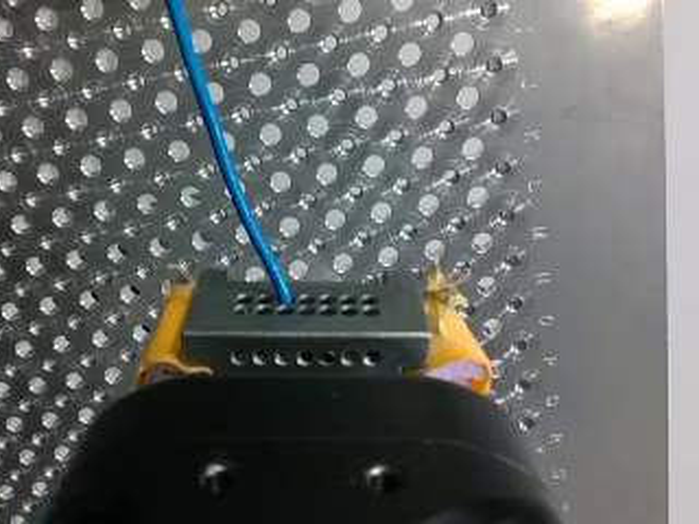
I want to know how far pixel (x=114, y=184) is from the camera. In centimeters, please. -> 28.0 cm.
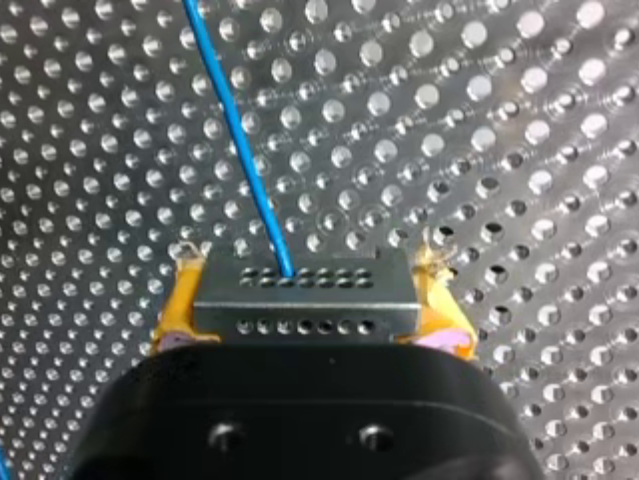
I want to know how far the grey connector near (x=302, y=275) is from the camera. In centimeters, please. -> 11.8 cm.
